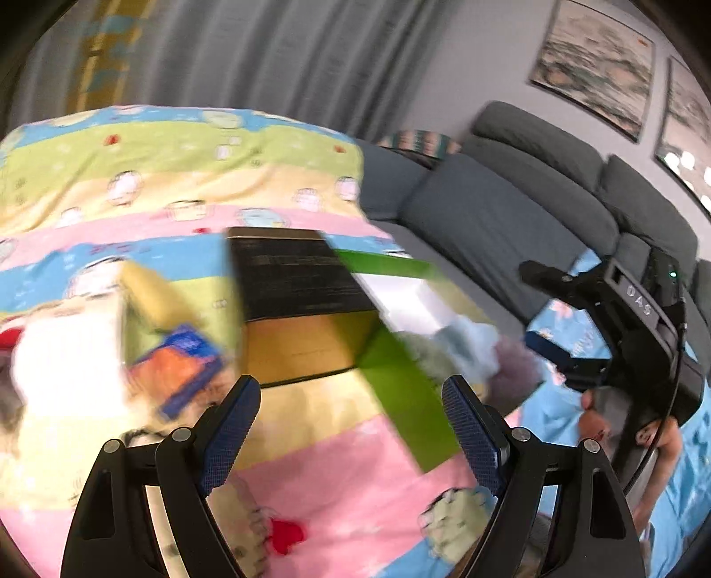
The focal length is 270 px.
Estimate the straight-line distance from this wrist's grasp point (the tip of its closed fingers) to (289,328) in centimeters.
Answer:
8.6

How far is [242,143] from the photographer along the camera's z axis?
0.498 meters

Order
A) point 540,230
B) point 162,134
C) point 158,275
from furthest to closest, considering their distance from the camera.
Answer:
1. point 540,230
2. point 162,134
3. point 158,275

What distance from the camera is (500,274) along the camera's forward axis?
0.679 metres

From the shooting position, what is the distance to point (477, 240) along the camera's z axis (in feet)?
2.369

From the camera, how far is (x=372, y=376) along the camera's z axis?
269 mm

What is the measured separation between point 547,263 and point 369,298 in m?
0.657

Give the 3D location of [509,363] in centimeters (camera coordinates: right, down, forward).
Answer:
(17.6, 6.7, 26.8)

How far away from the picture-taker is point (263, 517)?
14.5cm

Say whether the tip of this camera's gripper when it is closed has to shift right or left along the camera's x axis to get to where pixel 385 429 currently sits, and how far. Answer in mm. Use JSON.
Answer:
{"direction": "right", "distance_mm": 32}

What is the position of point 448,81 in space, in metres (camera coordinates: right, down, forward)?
(0.496, -1.159, 1.006)

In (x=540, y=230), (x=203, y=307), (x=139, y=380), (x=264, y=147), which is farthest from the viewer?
(x=540, y=230)

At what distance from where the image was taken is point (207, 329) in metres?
0.264

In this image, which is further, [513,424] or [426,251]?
[426,251]

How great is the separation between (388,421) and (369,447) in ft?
0.117

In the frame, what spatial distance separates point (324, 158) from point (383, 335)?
1.800 ft

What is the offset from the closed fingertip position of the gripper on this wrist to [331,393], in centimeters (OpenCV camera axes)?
(-2.1, 5.3, 13.1)

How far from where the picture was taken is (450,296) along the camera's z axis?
0.413 meters

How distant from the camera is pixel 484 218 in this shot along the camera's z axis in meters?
0.727

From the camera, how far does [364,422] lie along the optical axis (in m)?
0.243

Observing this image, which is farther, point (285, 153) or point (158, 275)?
point (285, 153)

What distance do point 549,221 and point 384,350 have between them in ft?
2.562

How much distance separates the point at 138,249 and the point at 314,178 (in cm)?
45.2

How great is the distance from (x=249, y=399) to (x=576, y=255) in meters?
0.866

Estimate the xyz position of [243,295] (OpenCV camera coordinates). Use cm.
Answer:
(-8.2, -0.7, 19.5)

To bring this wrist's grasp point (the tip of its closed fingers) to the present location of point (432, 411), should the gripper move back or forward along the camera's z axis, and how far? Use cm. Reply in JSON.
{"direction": "forward", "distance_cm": 7.2}

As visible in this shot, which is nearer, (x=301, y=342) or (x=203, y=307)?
(x=301, y=342)
